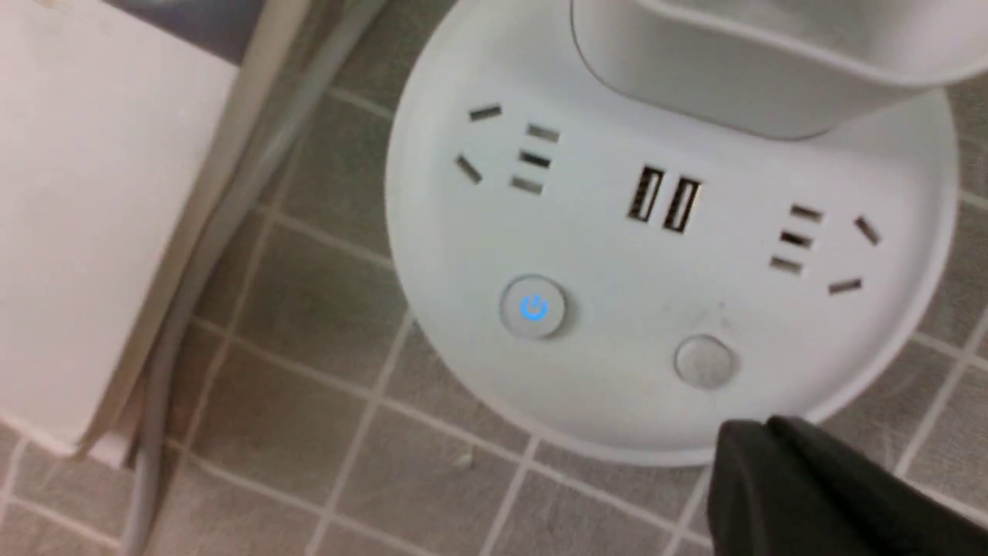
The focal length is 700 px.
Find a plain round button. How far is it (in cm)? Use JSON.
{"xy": [703, 360], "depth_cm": 16.9}
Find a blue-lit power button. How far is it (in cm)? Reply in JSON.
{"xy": [533, 309], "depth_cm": 16.9}
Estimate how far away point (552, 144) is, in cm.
16.5
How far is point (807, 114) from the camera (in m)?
0.137
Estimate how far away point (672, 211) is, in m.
0.166
